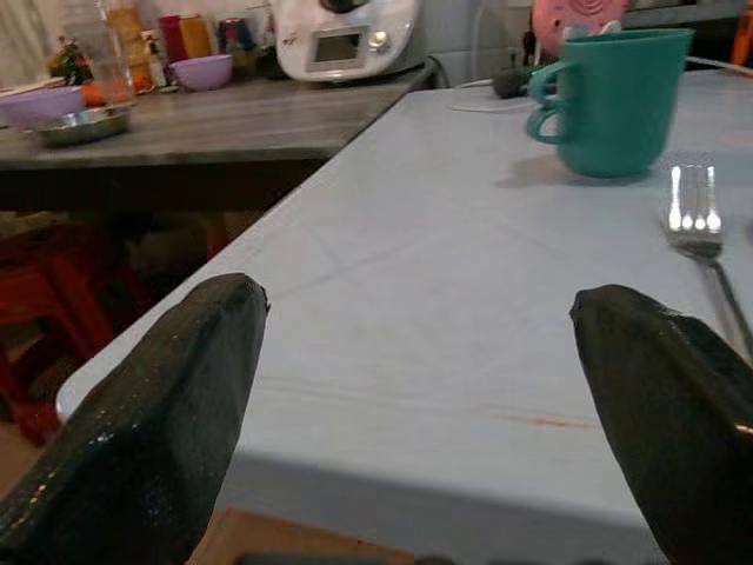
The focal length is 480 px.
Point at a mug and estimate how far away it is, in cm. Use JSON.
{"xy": [612, 99], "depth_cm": 30.1}
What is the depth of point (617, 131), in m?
0.31
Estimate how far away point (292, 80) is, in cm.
106.3
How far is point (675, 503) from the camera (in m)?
0.07
